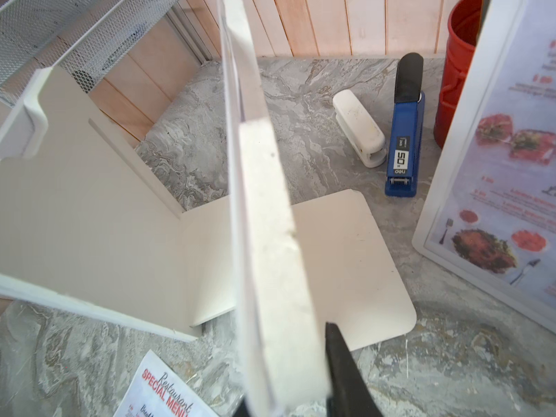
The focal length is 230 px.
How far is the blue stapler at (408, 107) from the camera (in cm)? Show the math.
Real size ≈ 15.6 cm
Endpoints: (400, 196), (413, 53)
Size in the image = sqrt((413 - 400)^2 + (196 - 53)^2) = 144 px
Distance from the camera = focal length * real size / size in the image = 230 * 15.6 / 144 = 24.9 cm
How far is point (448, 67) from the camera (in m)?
0.200
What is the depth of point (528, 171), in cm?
12.8
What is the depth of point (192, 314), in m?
0.267
